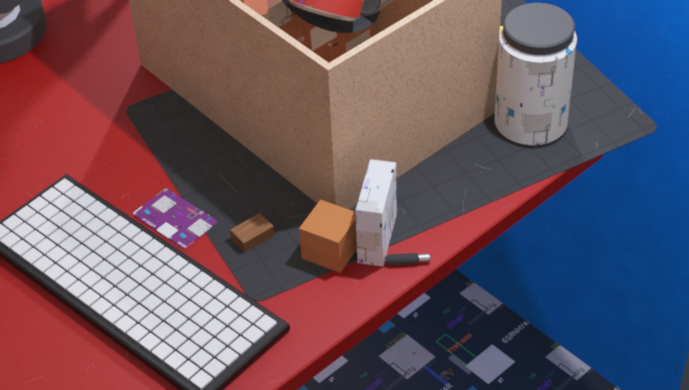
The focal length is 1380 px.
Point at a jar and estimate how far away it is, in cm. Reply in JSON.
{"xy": [535, 73], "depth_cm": 156.5}
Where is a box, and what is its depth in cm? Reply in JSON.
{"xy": [376, 212], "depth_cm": 146.4}
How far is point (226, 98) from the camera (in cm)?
164.0
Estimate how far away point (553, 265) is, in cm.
238.9
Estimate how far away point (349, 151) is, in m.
1.525
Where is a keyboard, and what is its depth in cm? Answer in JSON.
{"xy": [137, 288], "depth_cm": 149.2}
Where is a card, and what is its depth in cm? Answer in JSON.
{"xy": [175, 218], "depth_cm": 158.5}
